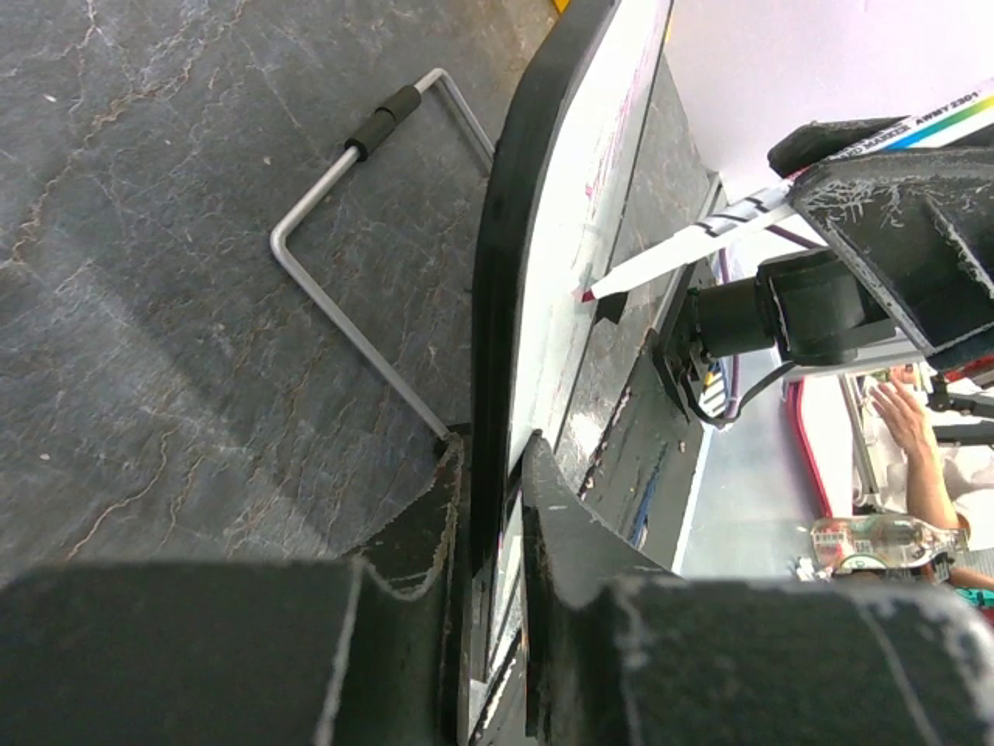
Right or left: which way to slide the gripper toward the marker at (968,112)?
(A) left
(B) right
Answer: (B) right
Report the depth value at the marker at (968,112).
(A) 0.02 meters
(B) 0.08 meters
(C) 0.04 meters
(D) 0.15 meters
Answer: (D) 0.15 meters
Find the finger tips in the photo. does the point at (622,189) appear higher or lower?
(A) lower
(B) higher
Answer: (B) higher
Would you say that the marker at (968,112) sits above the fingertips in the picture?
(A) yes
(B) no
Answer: (A) yes
